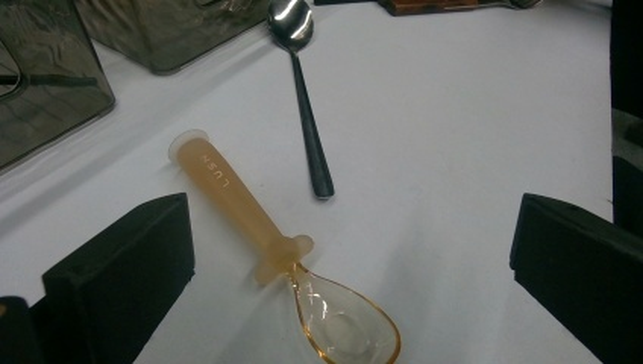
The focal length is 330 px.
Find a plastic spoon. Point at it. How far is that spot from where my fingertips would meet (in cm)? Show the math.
Where the fingertips would meet: at (349, 203), depth ≈ 11.4 cm
Plastic spoon: at (351, 332), depth ≈ 12.7 cm
Ahead = object depth − fingertip depth = 12.7 − 11.4 = 1.3 cm
Right of the fingertips ≈ 0.2 cm
Down from the fingertips ≈ 5.1 cm
Distance = √(ahead² + right² + down²) = √(1.3² + 0.2² + 5.1²) = 5.3 cm
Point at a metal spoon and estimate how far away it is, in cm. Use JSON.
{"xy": [287, 35], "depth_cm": 23.9}
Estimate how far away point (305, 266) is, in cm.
14.2
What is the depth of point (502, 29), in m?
0.32
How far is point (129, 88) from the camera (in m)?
0.20
